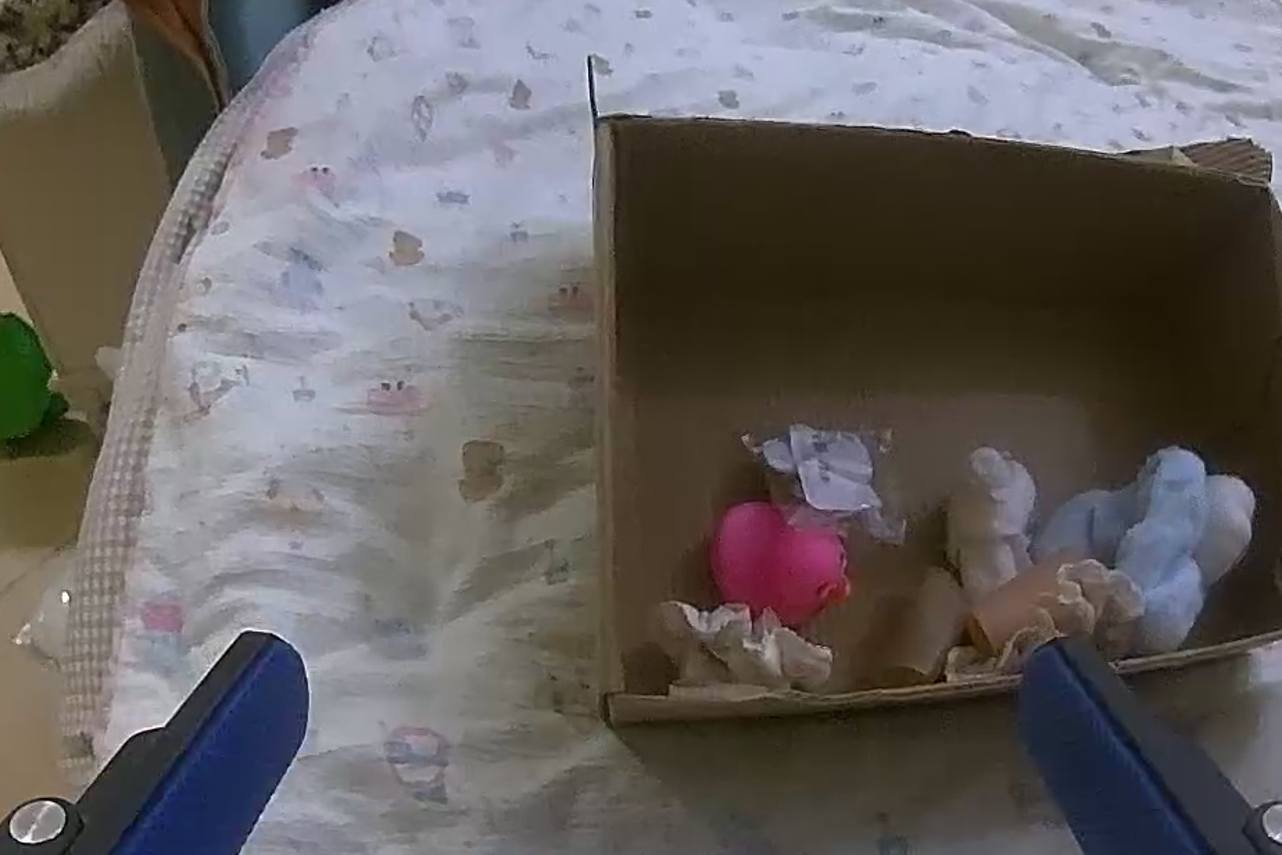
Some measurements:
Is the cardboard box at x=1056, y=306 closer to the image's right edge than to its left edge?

Yes.

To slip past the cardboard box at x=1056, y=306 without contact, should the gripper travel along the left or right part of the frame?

Left.

